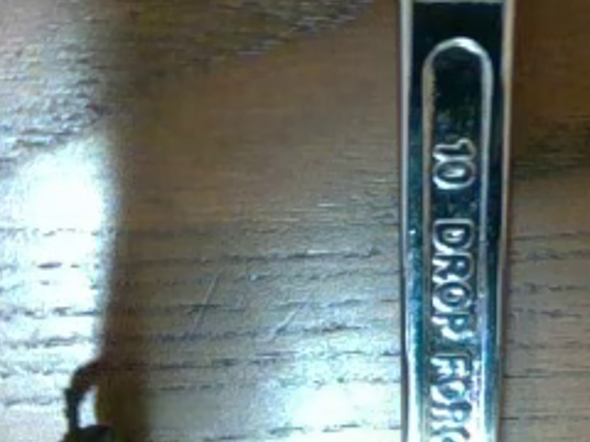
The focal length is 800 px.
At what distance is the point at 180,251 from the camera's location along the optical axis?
0.089 metres

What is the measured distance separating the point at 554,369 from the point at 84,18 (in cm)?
6.2

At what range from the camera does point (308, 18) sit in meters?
0.074

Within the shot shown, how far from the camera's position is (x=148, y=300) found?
92 millimetres

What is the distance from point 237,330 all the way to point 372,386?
0.017 meters

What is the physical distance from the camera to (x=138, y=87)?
0.080 metres

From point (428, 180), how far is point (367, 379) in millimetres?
29

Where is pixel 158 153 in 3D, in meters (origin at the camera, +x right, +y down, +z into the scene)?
(-0.013, -0.007, 0.083)

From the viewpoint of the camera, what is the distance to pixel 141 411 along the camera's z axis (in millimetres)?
101

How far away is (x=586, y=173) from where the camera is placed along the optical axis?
0.077m

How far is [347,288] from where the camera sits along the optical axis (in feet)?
0.289

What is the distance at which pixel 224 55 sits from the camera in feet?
0.254

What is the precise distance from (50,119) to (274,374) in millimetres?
37

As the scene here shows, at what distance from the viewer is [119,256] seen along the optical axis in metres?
0.090

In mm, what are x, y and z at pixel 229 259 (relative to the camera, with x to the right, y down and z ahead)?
(-7, 4, 88)

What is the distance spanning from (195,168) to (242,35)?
1.5 cm

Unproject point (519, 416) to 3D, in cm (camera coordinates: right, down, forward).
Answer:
(2.7, 2.4, 9.4)

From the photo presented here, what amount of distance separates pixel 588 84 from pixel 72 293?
6.0 centimetres
